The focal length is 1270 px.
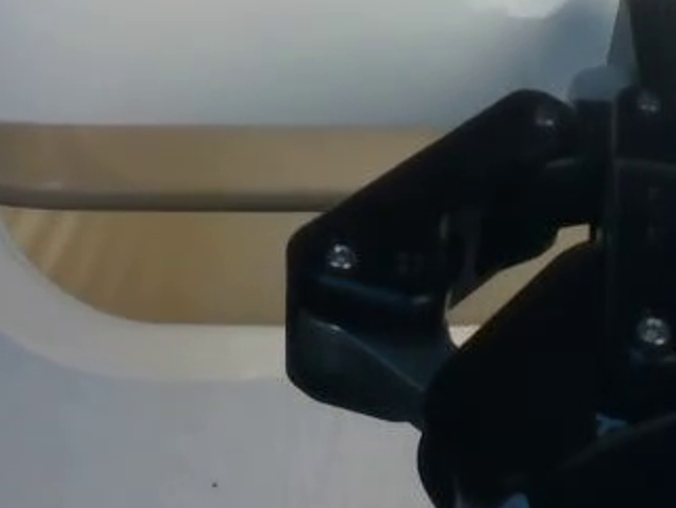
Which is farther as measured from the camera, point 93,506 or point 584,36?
point 93,506

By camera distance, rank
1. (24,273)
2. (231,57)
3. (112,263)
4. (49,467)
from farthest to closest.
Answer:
(49,467) → (112,263) → (24,273) → (231,57)

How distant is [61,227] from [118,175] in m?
0.181

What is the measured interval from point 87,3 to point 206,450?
36.1cm

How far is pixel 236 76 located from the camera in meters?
0.274

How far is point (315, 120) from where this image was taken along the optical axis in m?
0.275

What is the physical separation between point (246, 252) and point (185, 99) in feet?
0.676

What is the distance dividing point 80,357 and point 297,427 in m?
0.200

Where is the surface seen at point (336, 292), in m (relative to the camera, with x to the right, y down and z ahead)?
(0.000, 0.005, 0.160)

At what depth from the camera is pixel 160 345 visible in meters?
0.417

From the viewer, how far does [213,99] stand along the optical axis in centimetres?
27.4

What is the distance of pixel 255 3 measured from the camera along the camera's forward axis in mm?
273

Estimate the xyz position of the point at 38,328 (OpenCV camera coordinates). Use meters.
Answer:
(-0.093, 0.023, 0.415)

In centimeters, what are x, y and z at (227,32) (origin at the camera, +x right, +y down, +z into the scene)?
(-2.3, -4.7, 27.3)

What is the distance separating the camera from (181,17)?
273 mm

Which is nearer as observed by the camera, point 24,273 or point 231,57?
point 231,57

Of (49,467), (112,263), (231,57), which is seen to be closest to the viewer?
(231,57)

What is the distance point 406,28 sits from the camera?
0.274 meters

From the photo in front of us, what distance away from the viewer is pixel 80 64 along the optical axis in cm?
27.5

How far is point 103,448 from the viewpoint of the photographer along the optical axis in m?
0.603

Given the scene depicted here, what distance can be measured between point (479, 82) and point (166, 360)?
7.08 inches

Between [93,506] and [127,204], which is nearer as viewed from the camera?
[127,204]
